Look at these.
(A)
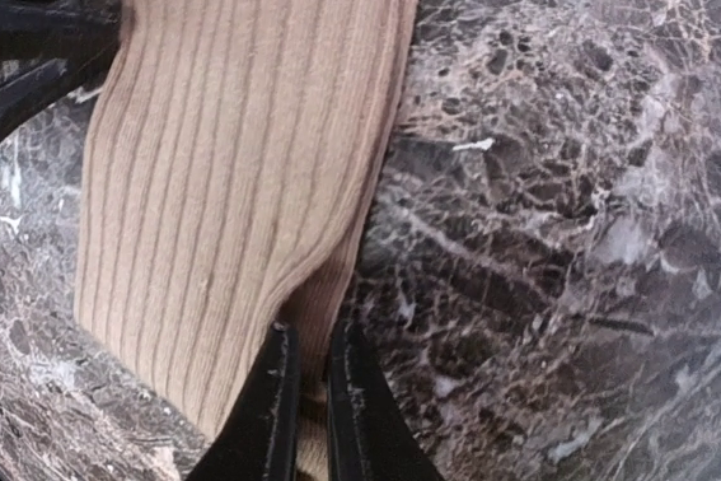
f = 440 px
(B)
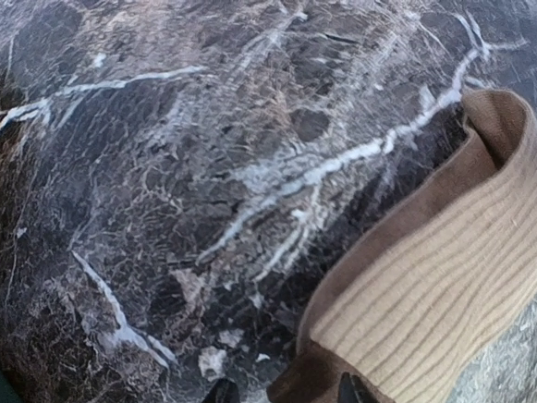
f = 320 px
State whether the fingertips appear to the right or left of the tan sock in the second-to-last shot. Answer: Right.
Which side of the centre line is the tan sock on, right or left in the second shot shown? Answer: Right.
